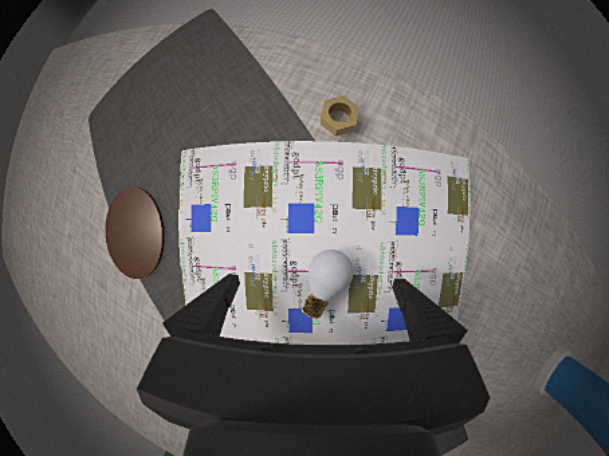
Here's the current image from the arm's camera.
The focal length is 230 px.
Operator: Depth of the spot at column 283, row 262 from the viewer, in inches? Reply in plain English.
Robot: Seen from the camera, the spot at column 283, row 262 lies at a depth of 5.9 inches.
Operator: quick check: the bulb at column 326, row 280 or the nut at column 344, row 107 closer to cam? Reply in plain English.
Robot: Comparing the bulb at column 326, row 280 with the nut at column 344, row 107, the nearer to the camera is the bulb.
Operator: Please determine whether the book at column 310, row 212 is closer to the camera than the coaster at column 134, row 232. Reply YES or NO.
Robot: YES
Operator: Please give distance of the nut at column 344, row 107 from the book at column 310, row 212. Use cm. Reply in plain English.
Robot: Measured in 3D, the distance from the nut at column 344, row 107 to the book at column 310, row 212 is 8.5 centimeters.
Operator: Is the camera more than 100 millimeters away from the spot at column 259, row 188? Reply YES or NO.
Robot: YES
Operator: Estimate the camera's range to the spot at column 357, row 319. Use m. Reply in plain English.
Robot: Relative to the camera, the spot at column 357, row 319 sits at a depth of 0.149 meters.
